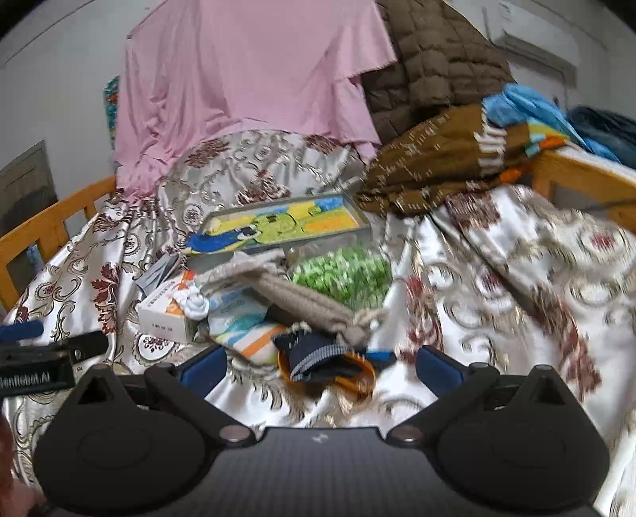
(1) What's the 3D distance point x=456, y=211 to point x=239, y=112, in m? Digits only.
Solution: 0.966
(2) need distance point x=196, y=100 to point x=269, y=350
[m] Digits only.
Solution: 1.204
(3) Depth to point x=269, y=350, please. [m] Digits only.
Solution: 0.310
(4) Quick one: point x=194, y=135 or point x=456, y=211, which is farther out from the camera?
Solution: point x=194, y=135
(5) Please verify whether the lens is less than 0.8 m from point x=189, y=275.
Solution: Yes
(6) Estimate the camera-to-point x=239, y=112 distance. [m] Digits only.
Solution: 1.028
